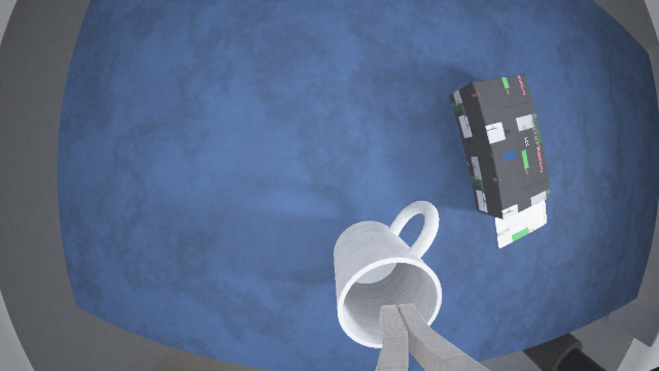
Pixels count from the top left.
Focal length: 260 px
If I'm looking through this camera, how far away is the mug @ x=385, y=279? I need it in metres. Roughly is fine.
0.24 m
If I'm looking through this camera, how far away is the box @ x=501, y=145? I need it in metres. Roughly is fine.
0.19 m
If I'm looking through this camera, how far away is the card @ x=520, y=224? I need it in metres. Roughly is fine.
0.25 m
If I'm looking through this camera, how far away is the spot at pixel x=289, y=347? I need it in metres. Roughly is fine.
0.26 m
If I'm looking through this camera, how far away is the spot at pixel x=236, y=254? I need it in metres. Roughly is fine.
0.25 m
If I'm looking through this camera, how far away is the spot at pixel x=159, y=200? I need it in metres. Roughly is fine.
0.25 m
